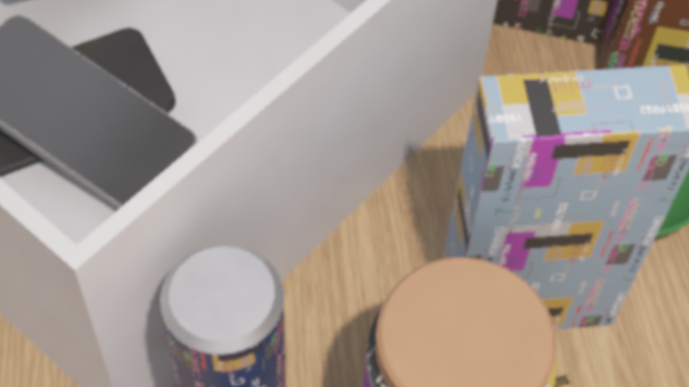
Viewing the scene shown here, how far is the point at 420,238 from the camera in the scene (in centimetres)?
67.5

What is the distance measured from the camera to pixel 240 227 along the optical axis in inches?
22.35

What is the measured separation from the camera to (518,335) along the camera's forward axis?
0.49 meters

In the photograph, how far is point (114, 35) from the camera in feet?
2.41

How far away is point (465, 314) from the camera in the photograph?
49.6 cm

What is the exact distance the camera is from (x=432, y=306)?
0.50 meters

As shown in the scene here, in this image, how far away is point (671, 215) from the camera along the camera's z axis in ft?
2.22

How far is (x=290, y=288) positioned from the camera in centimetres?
65.5
